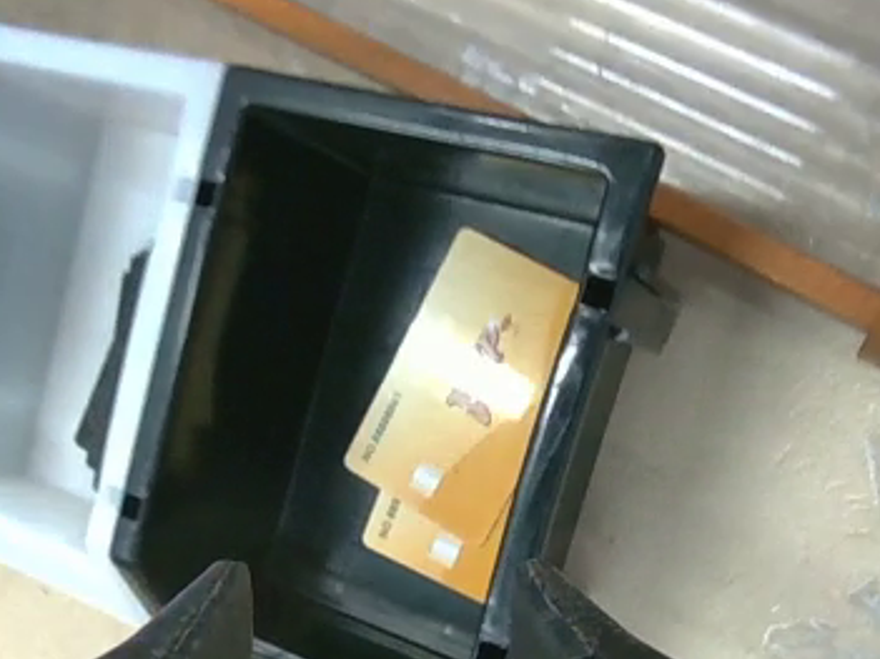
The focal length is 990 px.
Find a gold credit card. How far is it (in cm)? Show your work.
Position in the image: (445, 437)
Edges: (411, 510), (536, 261)
Size in the image = sqrt((536 - 411)**2 + (510 - 261)**2) = 279 px
Actual size ~ 8.7 cm
Depth = focal length * actual size / size in the image = 990 * 8.7 / 279 = 30.9 cm
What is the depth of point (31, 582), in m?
0.405
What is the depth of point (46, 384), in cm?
39.5
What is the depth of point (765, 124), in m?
0.277
